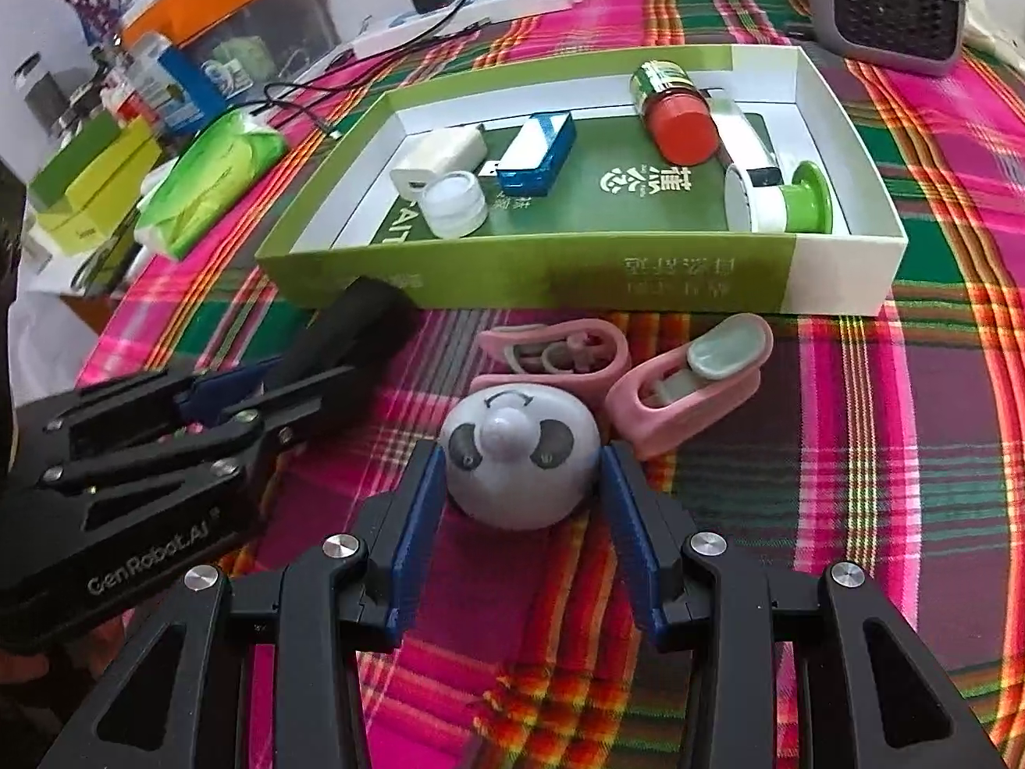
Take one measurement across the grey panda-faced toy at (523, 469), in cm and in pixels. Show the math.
True size ≈ 3.8 cm
Opposite edges: (511, 383), (533, 530)
Size in the image = √((533 − 511)² + (530 − 383)²) = 149 px
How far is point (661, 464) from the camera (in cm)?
12.6
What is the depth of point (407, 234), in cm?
21.7
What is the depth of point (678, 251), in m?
0.130
